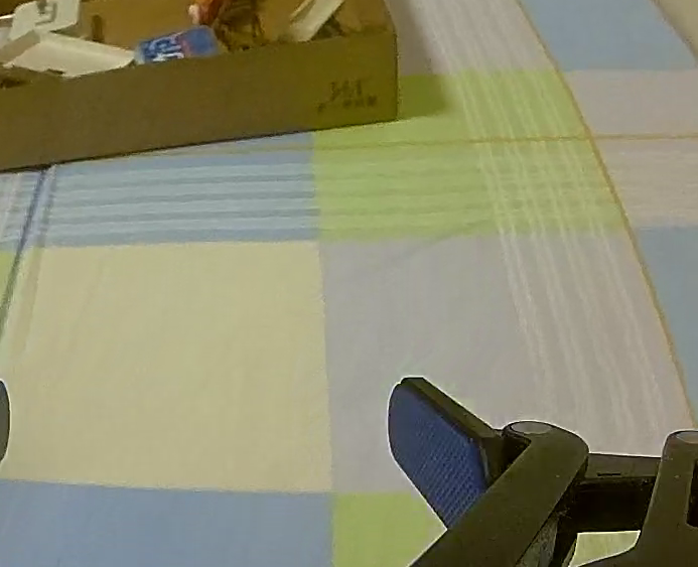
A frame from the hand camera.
70 centimetres — is the point at <668, 381> closer than that to the camera?
=> Yes
30 centimetres — is the point at <47, 277> closer than that to the camera?
=> No
10 centimetres — is the point at <491, 503> closer than that to the camera?
=> Yes
80 centimetres — is the point at <397, 305> closer than that to the camera?
=> Yes
50 centimetres — is the point at <672, 311> closer than that to the camera?
=> Yes
30 centimetres — is the point at <64, 84> closer than that to the camera?
=> No
Where along the depth axis is the point at <177, 277>, counting from the camera in centimetres?
=> About 38.9 centimetres
